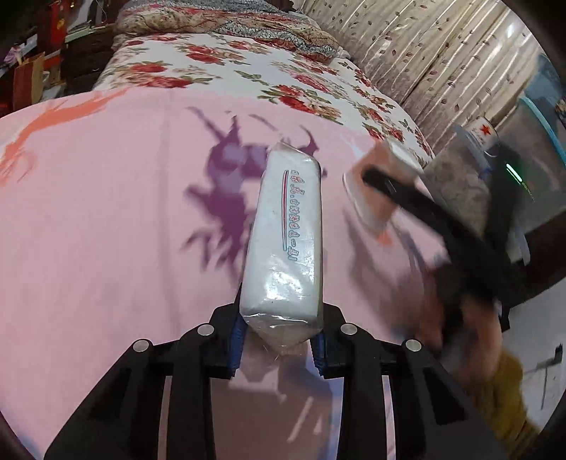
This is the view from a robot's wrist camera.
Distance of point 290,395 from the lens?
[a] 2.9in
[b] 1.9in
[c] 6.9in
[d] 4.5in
[d] 4.5in
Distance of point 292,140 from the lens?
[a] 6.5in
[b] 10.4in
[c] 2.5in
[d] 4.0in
[b] 10.4in
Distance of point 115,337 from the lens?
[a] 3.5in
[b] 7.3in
[a] 3.5in
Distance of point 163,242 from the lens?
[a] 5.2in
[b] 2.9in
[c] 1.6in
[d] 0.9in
[a] 5.2in
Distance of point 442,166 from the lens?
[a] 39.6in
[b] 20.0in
[b] 20.0in
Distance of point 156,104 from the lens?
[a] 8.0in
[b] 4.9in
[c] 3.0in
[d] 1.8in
[a] 8.0in
